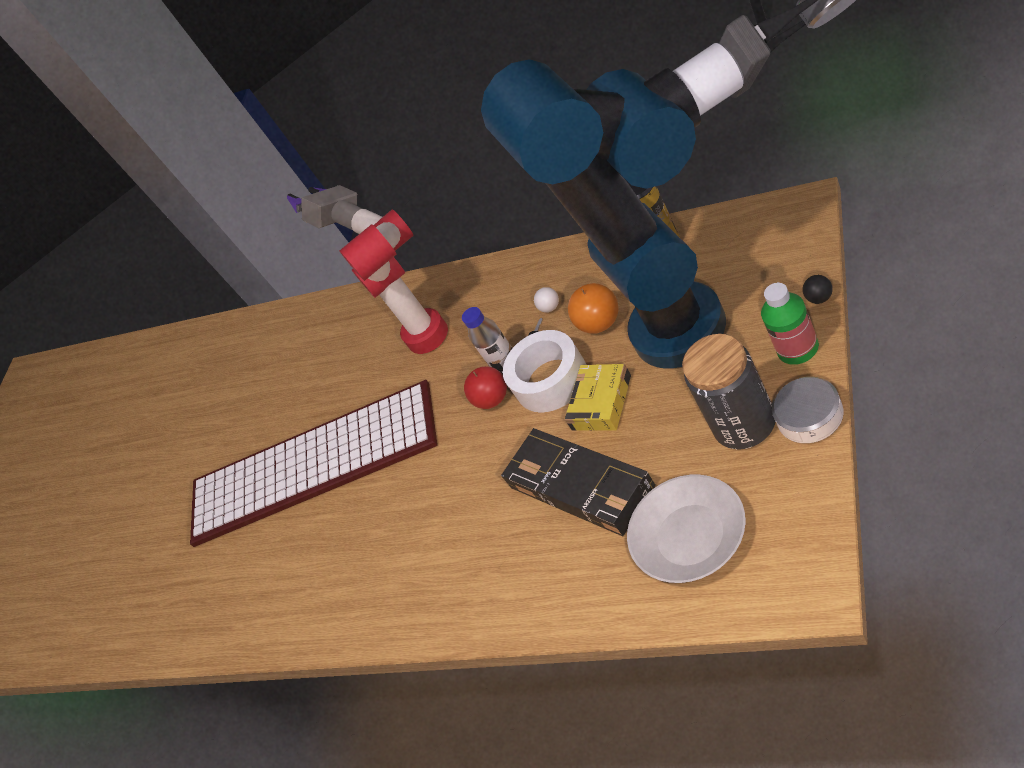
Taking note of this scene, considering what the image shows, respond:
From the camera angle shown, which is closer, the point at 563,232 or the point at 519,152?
the point at 519,152

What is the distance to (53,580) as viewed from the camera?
1918 mm

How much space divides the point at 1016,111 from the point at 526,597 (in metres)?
1.81

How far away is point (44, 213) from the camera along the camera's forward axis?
158.58 inches

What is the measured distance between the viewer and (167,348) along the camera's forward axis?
2172mm

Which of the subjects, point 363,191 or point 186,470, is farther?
point 363,191

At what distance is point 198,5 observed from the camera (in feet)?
12.83

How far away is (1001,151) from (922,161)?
0.17 metres

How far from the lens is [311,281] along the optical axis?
2.73 meters

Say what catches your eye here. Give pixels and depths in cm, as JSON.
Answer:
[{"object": "box", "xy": [578, 480], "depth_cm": 153.3}, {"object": "keyboard", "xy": [313, 463], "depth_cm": 179.5}]

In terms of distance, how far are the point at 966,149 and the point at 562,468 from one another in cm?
156.1

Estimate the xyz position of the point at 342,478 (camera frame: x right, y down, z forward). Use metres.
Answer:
(-0.258, 0.144, 1.754)

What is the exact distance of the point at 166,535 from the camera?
186.6cm

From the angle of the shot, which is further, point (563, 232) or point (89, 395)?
point (563, 232)

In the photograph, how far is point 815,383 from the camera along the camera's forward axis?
4.814ft

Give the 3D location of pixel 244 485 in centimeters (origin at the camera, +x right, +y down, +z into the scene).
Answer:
(-42.6, 16.2, 183.6)

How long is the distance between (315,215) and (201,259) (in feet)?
5.99

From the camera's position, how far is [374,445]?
1762mm
